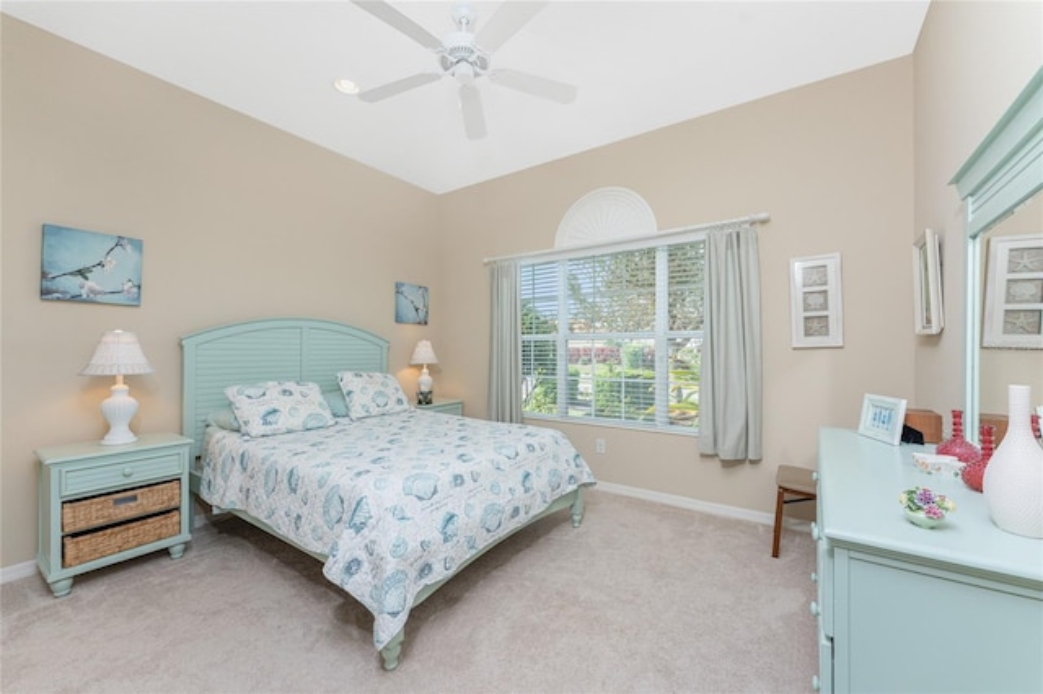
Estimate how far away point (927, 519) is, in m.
0.944
